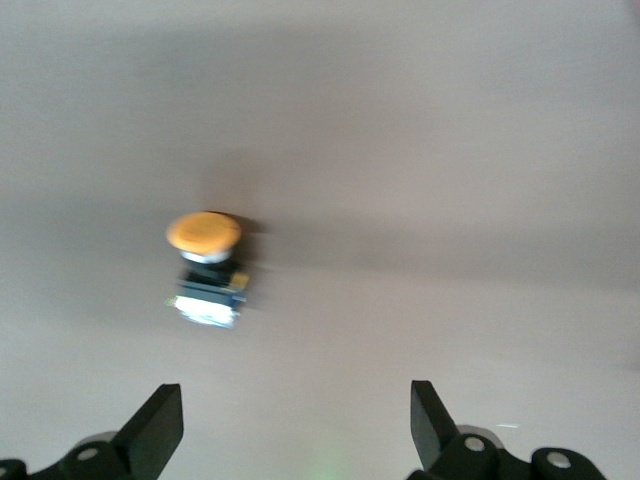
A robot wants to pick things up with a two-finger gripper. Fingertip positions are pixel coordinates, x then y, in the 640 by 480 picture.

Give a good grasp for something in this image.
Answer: [[179, 261], [257, 271]]

